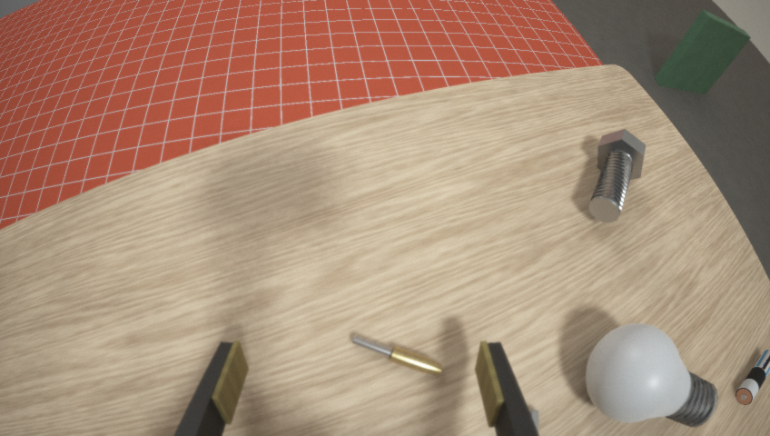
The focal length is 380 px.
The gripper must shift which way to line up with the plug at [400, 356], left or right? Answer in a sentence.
The side of the gripper that the plug at [400, 356] is on is the right.
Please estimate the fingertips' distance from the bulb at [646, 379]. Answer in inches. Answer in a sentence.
The bulb at [646, 379] is located 4.6 inches from the end effector's fingertips.
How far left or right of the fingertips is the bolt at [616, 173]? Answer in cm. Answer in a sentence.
Measured left/right from the fingertips, the bolt at [616, 173] sits 14.8 centimetres to the right.
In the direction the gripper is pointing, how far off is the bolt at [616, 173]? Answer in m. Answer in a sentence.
The along-axis distance from the fingertips to the bolt at [616, 173] works out to 0.085 metres.
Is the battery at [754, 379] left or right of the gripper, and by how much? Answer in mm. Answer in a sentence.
Measured left/right from the fingertips, the battery at [754, 379] sits 253 millimetres to the right.
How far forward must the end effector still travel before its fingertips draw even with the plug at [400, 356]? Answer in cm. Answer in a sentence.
The along-axis distance from the fingertips to the plug at [400, 356] works out to 1.0 centimetres.
